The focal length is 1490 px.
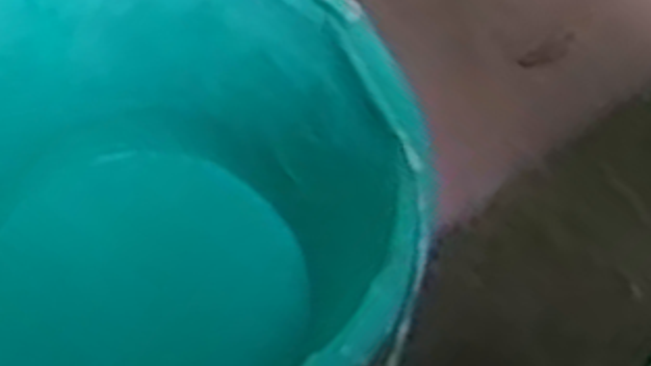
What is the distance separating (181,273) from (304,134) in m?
0.107

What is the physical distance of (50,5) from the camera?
2.261 feet

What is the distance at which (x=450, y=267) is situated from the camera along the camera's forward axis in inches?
30.40

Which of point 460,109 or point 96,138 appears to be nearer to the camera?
point 96,138

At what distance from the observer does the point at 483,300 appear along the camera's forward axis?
770 mm

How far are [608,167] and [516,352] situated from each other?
0.122 meters

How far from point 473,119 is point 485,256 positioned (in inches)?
3.65

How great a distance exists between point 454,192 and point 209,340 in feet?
0.517

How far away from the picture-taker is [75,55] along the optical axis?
2.338 feet

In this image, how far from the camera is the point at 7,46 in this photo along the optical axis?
688 mm

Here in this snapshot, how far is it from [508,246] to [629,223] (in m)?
0.070

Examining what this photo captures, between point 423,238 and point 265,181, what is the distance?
16.7cm

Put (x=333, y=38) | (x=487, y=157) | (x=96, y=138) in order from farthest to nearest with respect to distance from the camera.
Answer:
(x=487, y=157) > (x=96, y=138) > (x=333, y=38)

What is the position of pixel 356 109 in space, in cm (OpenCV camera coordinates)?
(1.4, -3.3, 66.7)

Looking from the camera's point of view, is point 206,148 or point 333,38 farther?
point 206,148

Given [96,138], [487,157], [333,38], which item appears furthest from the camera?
[487,157]

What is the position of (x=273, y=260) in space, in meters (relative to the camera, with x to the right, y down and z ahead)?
(-0.027, 0.040, 0.773)

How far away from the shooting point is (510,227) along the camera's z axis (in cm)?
78.7

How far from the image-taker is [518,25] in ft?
2.860

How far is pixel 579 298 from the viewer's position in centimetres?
78.4

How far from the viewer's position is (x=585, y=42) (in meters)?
0.868

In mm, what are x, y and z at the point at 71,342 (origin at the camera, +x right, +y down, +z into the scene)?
(-127, 80, 738)
